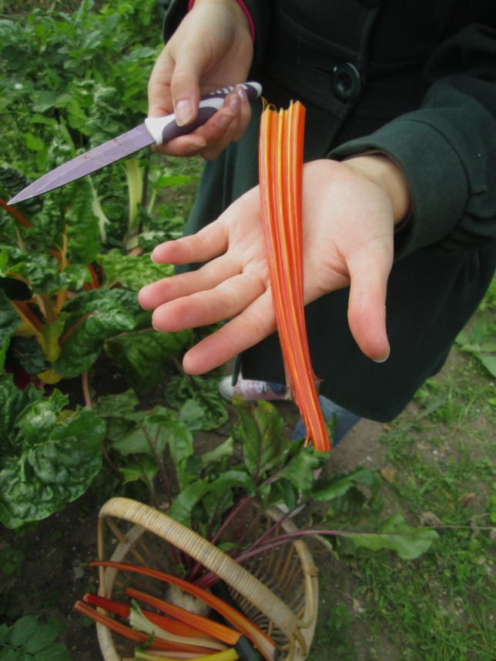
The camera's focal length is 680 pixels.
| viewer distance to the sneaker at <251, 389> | 1334 mm |
